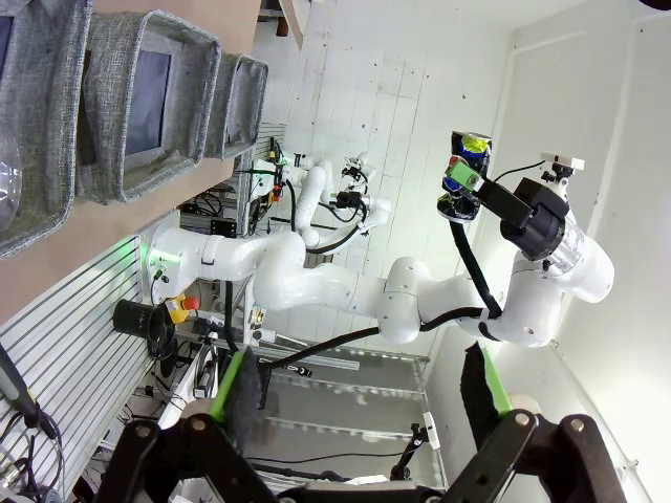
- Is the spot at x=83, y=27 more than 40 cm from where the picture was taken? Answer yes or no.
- No
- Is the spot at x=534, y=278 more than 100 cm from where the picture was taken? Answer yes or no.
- No
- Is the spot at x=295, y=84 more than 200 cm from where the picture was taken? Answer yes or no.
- Yes
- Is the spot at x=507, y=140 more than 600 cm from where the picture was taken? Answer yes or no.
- No
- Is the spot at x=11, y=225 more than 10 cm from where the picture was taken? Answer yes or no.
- Yes
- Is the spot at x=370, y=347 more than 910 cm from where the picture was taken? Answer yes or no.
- No
